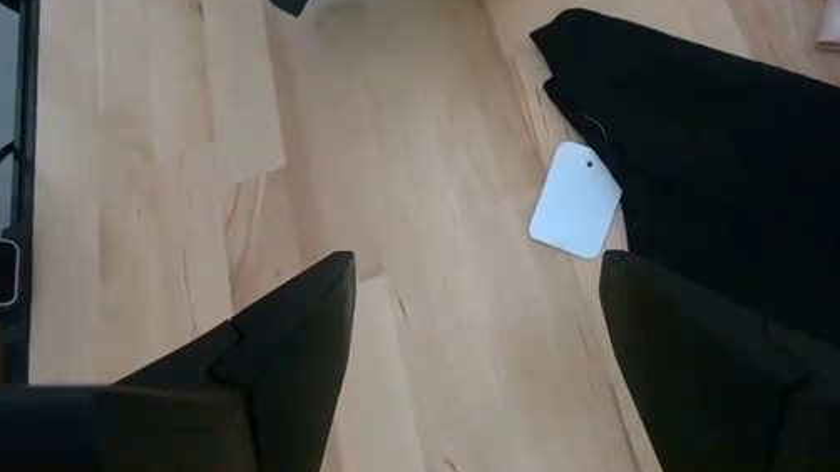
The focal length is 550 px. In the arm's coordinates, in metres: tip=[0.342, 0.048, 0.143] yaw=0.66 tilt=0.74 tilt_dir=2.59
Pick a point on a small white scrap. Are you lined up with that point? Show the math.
Small white scrap: at (576, 201)
Spot straight below the gripper: (563, 323)
Error right in the picture ≈ 0.011 m
Error up in the picture ≈ 0.058 m
Picture right, in the arm's axes = (cos(yaw), sin(yaw)) = (cos(0.66), sin(0.66)) = (0.790, 0.613)
Picture up, in the arm's axes = (-sin(yaw), cos(yaw)) = (-0.613, 0.790)
Move = error right × picture right + error up × picture up = 0.011 × (0.790, 0.613) + 0.058 × (-0.613, 0.790) = (-0.027, 0.053) m
Target = tip + move = (0.342, 0.048) + (-0.027, 0.053) = (0.315, 0.101) m
Distance to move = √((-0.027)² + 0.053²) = 0.059 m
Lined up (within 0.02 m)? 0.059 ≥ 0.02, so no
